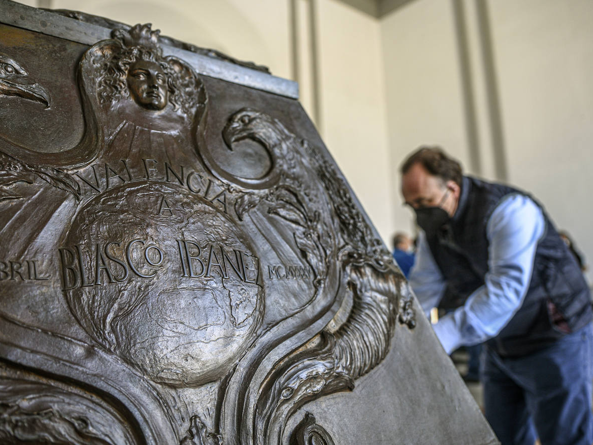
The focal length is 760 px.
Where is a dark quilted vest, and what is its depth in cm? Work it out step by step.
Position in the image: (548, 277)
Edges: (454, 216), (573, 331)
Span in pixels = √((573 - 454)² + (331 - 216)²) = 165 px
True span ≈ 47.7 cm
Depth = focal length × true span / span in pixels = 760 × 47.7 / 165 = 219.7 cm
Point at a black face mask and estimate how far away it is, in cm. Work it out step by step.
Position in the image: (431, 216)
Edges: (421, 228), (448, 189)
Span in pixels = √((448 - 421)² + (228 - 189)²) = 47 px
True span ≈ 14.1 cm
Depth = focal length × true span / span in pixels = 760 × 14.1 / 47 = 228.0 cm
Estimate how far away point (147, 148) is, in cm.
155.3
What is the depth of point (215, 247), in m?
1.509
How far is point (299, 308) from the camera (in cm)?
154.8
